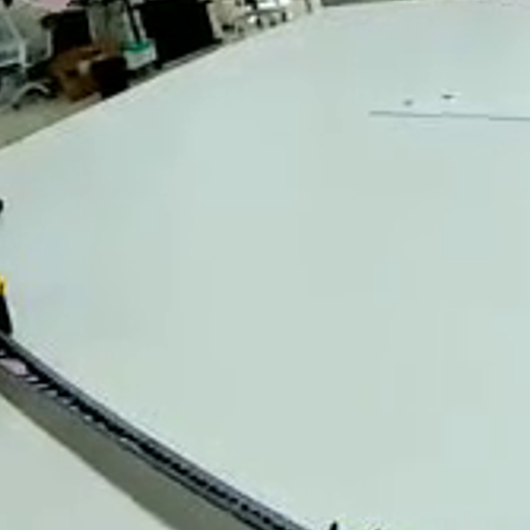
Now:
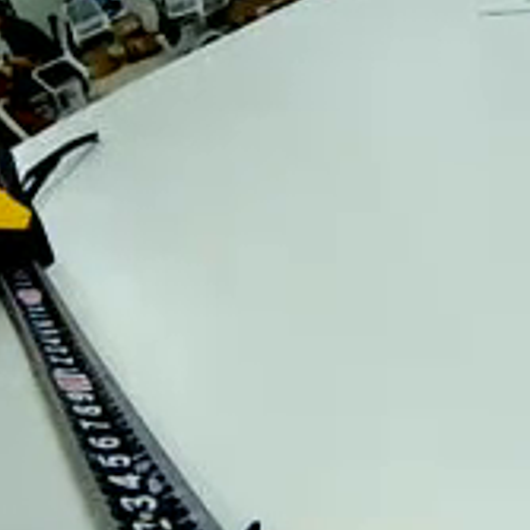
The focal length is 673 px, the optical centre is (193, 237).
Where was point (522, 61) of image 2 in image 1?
[411, 163]
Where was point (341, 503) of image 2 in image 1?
[382, 507]
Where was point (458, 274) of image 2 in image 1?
[410, 344]
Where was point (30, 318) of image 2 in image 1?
[31, 388]
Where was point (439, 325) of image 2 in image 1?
[408, 381]
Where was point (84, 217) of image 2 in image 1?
[22, 285]
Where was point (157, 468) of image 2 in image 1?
[246, 498]
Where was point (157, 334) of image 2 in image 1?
[162, 396]
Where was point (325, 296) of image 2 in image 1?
[306, 362]
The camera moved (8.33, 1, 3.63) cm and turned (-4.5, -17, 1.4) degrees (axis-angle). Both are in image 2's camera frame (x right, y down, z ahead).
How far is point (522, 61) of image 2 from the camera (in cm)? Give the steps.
In image 1: (411, 163)
Lens distortion: too large to triangulate
Depth by eye: about 32.7 cm
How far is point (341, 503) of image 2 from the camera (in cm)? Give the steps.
In image 1: (382, 507)
Lens distortion: too large to triangulate
Depth by eye: about 13.6 cm
